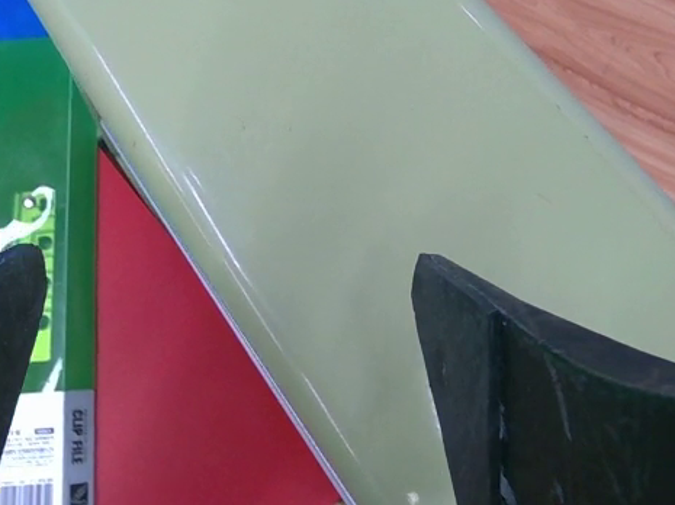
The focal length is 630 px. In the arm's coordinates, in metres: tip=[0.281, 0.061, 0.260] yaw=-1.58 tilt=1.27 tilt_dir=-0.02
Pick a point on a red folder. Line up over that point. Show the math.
Red folder: at (208, 473)
Where the gripper would land: (226, 326)
Gap right in the picture: about -0.010 m
Gap up in the picture: about -0.054 m
Picture right, in the arm's axes = (cos(yaw), sin(yaw)) = (cos(-1.58), sin(-1.58)) = (-0.009, -1.000)
Picture up, in the arm's axes = (-sin(yaw), cos(yaw)) = (1.000, -0.009)
Move = gap right * picture right + gap up * picture up = -0.010 * (-0.009, -1.000) + (-0.054) * (1.000, -0.009) = (-0.054, 0.010) m
Goal = tip + move = (0.281, 0.061) + (-0.054, 0.010) = (0.227, 0.071) m
Distance to move = sqrt((-0.054)^2 + 0.010^2) = 0.055 m
Lined up already (within 0.02 m)? 0.055 >= 0.02, so no
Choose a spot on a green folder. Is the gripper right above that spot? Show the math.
Green folder: at (344, 126)
Where the gripper would land: (226, 326)
Gap right in the picture: about 0.042 m
Gap up in the picture: about 0.067 m
Picture right, in the arm's axes = (cos(yaw), sin(yaw)) = (cos(-1.58), sin(-1.58)) = (-0.009, -1.000)
Picture up, in the arm's axes = (-sin(yaw), cos(yaw)) = (1.000, -0.009)
Move = gap right * picture right + gap up * picture up = 0.042 * (-0.009, -1.000) + 0.067 * (1.000, -0.009) = (0.067, -0.043) m
Goal = tip + move = (0.281, 0.061) + (0.067, -0.043) = (0.348, 0.018) m
Distance to move = sqrt(0.067^2 + (-0.043)^2) = 0.080 m
Lined up (within 0.02 m)? 0.080 >= 0.02, so no
